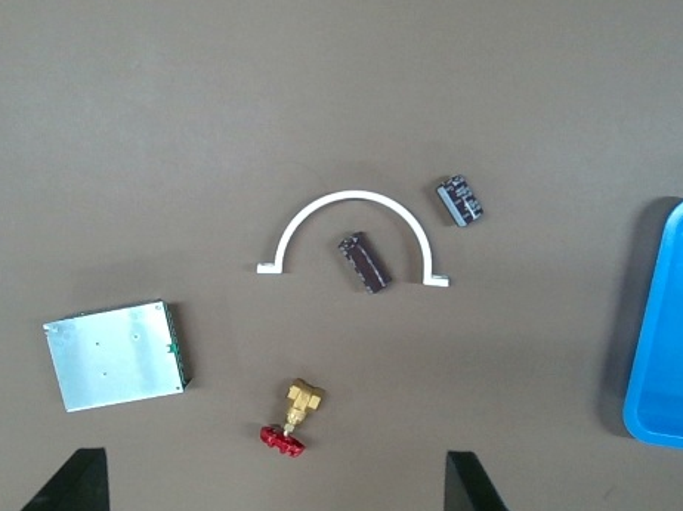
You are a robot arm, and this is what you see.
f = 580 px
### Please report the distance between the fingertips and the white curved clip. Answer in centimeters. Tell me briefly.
The distance from the fingertips to the white curved clip is 43.4 cm.

